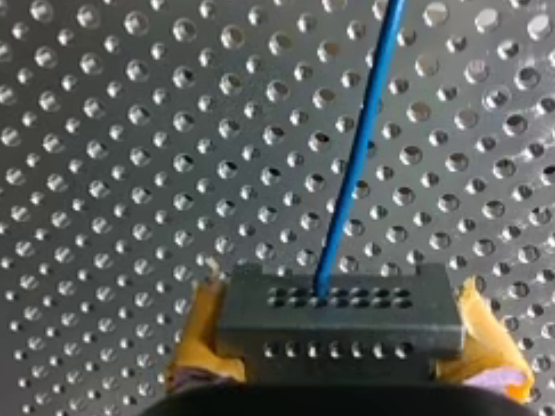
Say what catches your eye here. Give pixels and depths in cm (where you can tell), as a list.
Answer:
- blue cable (364, 133)
- dark grey connector (339, 314): 11.7 cm

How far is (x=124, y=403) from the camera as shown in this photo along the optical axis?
394 mm

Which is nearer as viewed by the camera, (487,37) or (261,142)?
(487,37)

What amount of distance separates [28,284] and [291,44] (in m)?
0.19

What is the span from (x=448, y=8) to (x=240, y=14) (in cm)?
8.2

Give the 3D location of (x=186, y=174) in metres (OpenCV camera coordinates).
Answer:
(-0.041, -0.015, 0.318)

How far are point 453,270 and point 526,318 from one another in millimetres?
44

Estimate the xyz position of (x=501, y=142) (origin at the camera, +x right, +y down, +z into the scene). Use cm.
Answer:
(9.4, -2.7, 28.3)

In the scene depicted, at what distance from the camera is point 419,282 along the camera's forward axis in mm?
125

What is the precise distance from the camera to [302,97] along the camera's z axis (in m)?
0.29

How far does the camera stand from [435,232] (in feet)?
1.01

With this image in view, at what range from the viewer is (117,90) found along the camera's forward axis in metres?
0.31

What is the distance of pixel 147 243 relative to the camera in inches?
13.37

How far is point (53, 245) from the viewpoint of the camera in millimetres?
350

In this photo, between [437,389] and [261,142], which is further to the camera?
[261,142]

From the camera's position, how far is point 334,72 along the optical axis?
0.28 metres

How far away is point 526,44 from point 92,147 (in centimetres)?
19.5

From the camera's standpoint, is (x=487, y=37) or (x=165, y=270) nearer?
(x=487, y=37)
